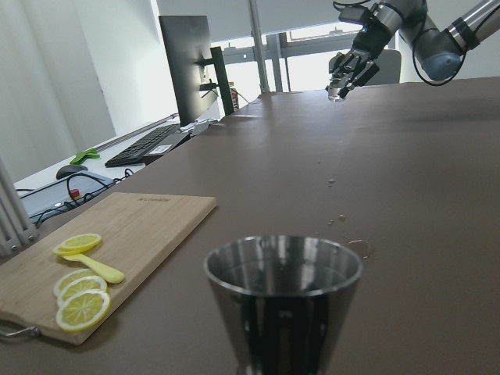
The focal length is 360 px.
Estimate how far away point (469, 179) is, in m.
0.60
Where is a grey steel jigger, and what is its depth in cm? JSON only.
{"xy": [283, 288], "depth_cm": 13.0}
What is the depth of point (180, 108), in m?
1.11
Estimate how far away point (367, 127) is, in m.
0.94
